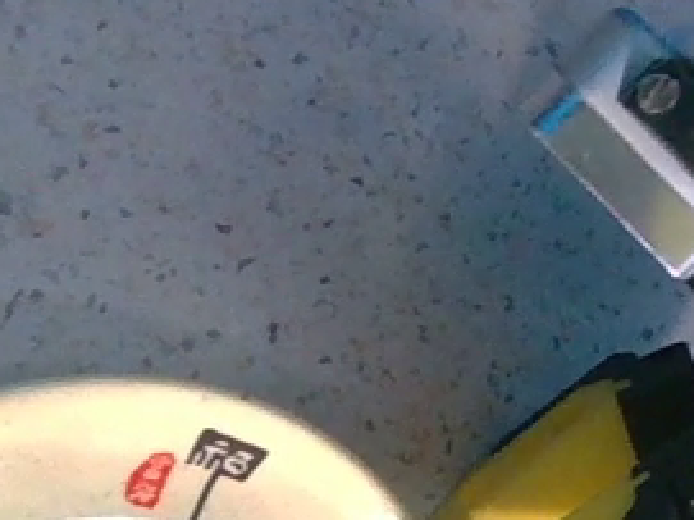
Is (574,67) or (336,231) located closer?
(574,67)

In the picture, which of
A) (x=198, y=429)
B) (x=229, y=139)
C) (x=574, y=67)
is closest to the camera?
(x=574, y=67)

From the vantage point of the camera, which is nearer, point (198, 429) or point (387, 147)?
point (198, 429)

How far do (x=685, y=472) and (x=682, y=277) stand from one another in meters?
0.03

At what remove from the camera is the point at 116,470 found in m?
0.17

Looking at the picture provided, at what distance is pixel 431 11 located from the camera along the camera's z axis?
0.702 feet

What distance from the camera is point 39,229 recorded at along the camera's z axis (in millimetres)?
171

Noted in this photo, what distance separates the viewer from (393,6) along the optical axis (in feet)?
0.69

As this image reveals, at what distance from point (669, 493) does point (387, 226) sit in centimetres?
8.7

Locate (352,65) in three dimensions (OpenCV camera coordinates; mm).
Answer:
(1, -39, 203)

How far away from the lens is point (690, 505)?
136 mm

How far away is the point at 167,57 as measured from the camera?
18.4cm

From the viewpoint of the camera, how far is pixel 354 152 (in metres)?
0.20

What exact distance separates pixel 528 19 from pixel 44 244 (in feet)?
0.40

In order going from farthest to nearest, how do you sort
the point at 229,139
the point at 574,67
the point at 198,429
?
the point at 229,139 → the point at 198,429 → the point at 574,67

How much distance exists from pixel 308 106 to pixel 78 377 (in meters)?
0.07

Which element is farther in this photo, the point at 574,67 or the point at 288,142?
the point at 288,142

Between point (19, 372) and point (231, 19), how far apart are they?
75 millimetres

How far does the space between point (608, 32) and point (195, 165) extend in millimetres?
79

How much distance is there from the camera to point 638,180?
0.14m

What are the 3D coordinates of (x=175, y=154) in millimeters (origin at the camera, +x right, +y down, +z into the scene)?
(-31, -19, 184)

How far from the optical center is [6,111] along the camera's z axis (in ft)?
0.55

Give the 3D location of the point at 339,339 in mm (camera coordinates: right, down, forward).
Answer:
(-1, 16, 199)
